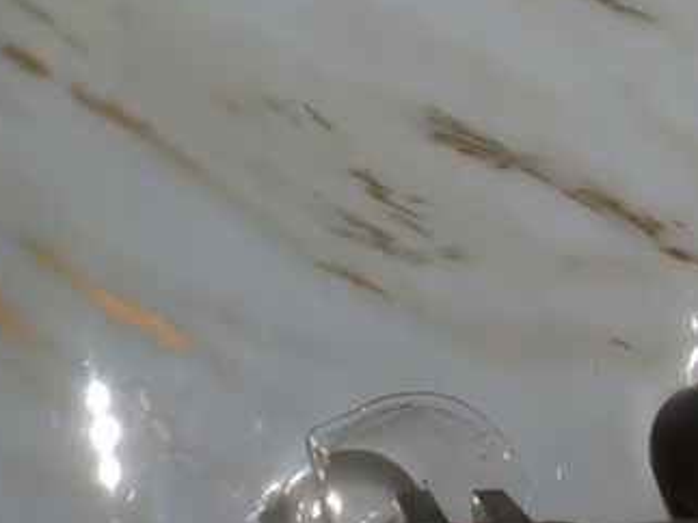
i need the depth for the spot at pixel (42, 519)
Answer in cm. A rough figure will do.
30 centimeters
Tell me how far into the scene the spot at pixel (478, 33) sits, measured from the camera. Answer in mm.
400 millimeters
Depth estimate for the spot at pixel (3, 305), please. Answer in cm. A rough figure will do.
32 centimeters
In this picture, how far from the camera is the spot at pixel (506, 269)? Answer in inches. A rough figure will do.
15 inches
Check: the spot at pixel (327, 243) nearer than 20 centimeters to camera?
no
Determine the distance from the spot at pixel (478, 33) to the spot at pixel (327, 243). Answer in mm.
114 millimeters
